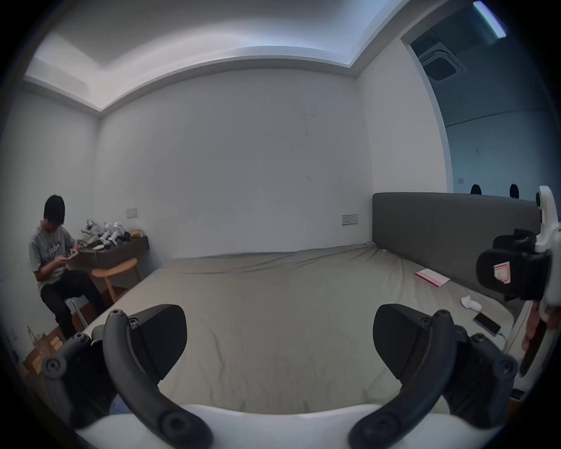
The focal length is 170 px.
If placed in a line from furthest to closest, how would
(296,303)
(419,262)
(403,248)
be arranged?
1. (403,248)
2. (419,262)
3. (296,303)

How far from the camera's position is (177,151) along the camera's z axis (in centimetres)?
123.9

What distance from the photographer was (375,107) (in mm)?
1156

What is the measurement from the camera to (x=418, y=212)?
0.883 m

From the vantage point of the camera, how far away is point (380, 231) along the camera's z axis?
1363mm

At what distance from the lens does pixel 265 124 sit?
4.225 feet

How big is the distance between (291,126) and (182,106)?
1.100 meters

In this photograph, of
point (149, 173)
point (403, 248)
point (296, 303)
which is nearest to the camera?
point (296, 303)

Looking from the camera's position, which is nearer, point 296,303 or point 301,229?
point 296,303

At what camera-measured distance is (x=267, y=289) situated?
2.855 feet

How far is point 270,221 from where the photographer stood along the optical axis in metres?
1.422

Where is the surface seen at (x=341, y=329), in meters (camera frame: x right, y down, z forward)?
(0.230, 0.396, 0.523)

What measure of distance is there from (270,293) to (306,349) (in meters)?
0.411

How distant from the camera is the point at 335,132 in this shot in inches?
53.30

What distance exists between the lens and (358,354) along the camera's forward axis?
39.2cm

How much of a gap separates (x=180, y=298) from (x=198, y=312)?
20.3 centimetres

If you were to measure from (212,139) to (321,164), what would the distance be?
3.279 feet

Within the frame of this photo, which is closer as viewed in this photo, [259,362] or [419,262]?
[259,362]

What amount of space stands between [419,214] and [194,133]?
1927mm

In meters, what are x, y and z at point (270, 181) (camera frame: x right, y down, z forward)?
(-0.088, -0.369, 1.371)

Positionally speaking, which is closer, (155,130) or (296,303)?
(296,303)

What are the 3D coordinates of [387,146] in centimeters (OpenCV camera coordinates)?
(93.8, -69.7, 115.8)

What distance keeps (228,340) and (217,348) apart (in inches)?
2.27
